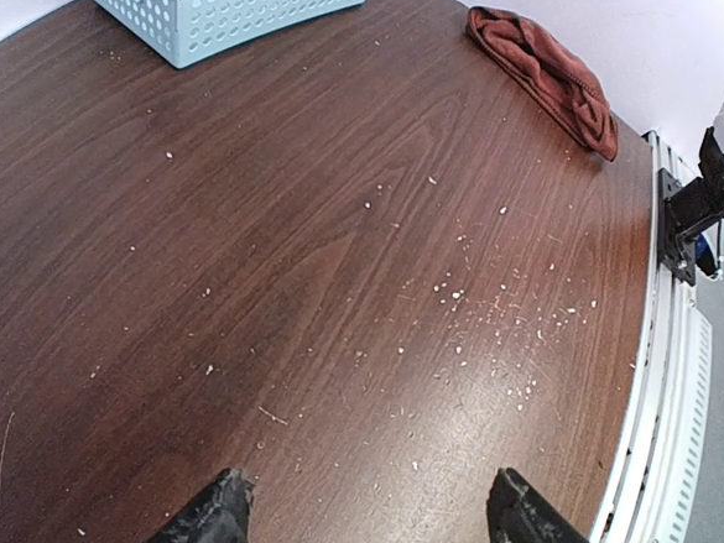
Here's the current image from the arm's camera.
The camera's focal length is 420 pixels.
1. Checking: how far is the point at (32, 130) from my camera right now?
9.8 in
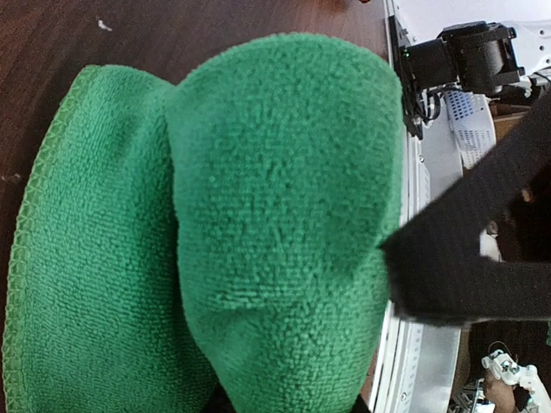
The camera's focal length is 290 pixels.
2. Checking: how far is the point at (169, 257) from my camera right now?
3.2 in
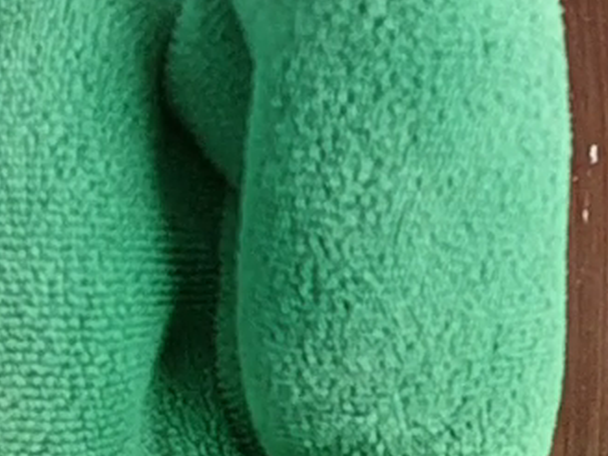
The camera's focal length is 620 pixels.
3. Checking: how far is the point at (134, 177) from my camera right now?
2.8 in
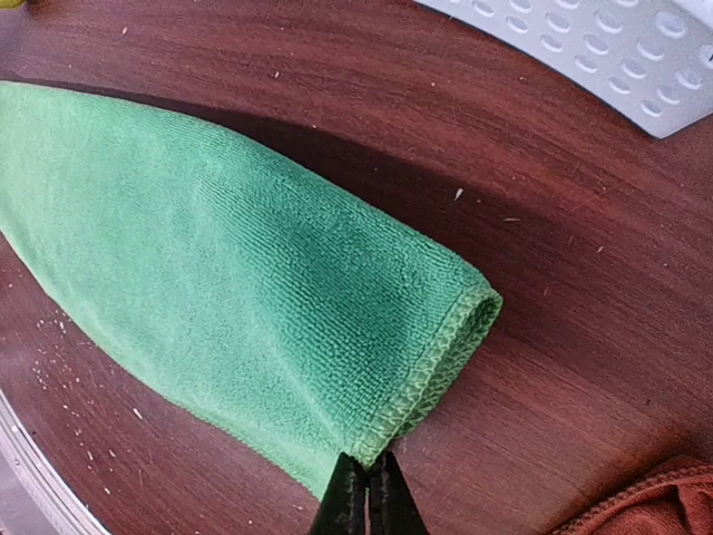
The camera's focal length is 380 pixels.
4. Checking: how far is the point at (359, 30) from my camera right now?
6.2 in
